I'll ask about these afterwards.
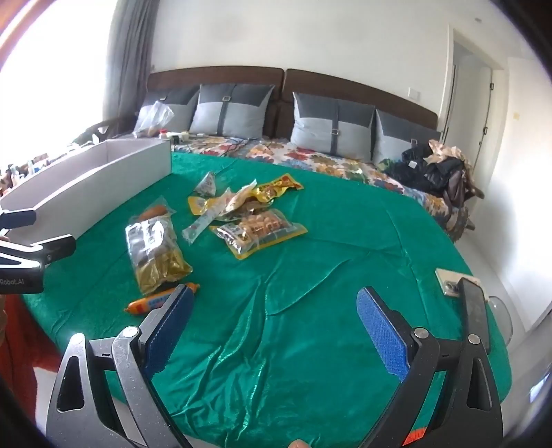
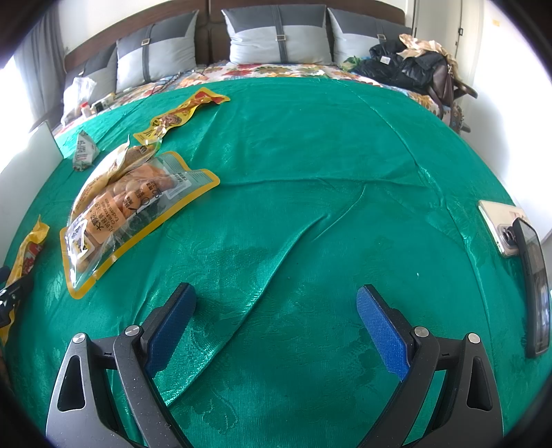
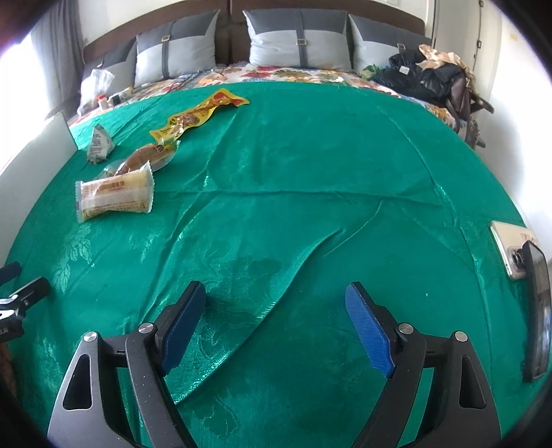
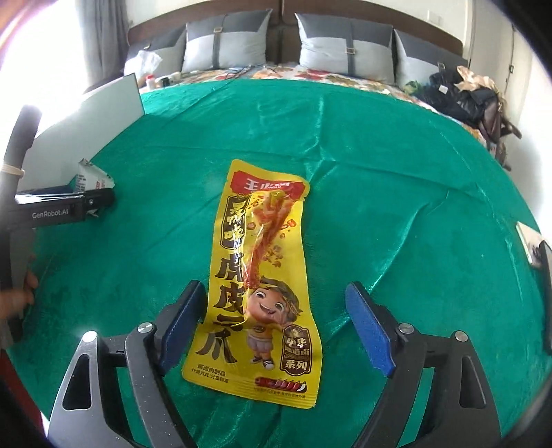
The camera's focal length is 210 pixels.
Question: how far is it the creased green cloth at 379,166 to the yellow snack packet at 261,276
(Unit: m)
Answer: 0.173 m

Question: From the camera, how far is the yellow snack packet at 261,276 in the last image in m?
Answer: Maybe 0.113 m.

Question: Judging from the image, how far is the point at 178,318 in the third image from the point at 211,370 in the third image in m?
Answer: 0.041 m

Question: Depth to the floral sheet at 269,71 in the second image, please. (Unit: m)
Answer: I'd say 0.738 m.

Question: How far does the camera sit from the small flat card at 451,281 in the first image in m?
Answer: Roughly 0.300 m from the viewpoint.

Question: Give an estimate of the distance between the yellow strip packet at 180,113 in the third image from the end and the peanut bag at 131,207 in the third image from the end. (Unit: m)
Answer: Straight line: 0.203 m.

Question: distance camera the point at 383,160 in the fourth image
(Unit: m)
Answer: Maybe 0.208 m.

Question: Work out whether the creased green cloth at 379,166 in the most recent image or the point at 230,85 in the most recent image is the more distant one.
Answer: The point at 230,85 in the most recent image.

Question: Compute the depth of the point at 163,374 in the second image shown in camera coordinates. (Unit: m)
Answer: About 0.086 m from the camera.

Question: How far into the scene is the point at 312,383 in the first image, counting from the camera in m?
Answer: Around 0.171 m.

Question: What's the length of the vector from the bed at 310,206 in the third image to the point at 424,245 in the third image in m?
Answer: Close to 0.097 m.

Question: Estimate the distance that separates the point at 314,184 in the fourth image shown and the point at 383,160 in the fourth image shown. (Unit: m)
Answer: My estimate is 0.100 m.

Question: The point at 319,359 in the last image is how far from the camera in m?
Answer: I'd estimate 0.089 m.

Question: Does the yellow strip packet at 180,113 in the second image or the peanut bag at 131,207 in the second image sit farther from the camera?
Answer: The yellow strip packet, I'd say.

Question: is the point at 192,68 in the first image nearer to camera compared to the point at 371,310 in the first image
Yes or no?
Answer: No

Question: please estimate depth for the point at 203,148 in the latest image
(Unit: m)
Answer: Maybe 0.223 m.

